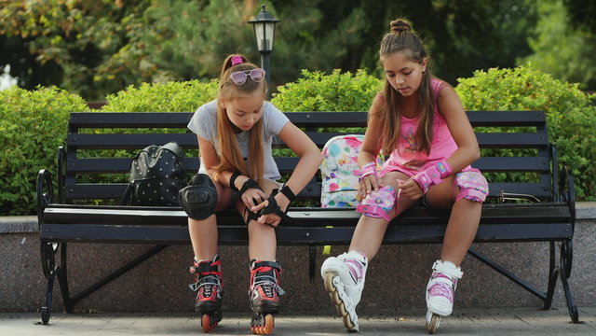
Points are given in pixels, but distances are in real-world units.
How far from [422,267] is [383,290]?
259 millimetres

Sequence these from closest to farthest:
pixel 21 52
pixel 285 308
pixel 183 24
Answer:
pixel 285 308 → pixel 183 24 → pixel 21 52

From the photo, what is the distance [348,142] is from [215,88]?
212 cm

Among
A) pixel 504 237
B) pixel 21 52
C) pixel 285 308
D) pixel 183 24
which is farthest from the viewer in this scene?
pixel 21 52

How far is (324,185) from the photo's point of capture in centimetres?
998

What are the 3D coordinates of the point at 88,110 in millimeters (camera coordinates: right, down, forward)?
(-1360, -373, 11977)

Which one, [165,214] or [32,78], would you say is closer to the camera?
[165,214]

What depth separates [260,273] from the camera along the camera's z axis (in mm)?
8117

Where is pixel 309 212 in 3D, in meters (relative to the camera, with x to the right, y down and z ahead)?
(0.06, 0.21, 8.86)

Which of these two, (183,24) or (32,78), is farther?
(32,78)

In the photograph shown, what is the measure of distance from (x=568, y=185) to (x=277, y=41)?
26.6 metres

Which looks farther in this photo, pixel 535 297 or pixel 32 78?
pixel 32 78

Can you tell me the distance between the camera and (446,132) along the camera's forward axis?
9109mm

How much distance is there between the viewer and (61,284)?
9.87m

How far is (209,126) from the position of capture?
8.93 metres

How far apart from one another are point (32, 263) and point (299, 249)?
1.48 m

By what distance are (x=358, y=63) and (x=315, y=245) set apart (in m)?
29.3

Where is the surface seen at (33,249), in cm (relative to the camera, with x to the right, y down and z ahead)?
(-145, 45, 1012)

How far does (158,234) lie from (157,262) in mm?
1644

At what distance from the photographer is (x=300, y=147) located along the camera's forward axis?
29.0 feet

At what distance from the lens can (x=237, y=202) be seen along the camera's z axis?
8.78 m

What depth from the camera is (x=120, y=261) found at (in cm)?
1034

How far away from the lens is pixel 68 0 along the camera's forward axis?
36.4 m
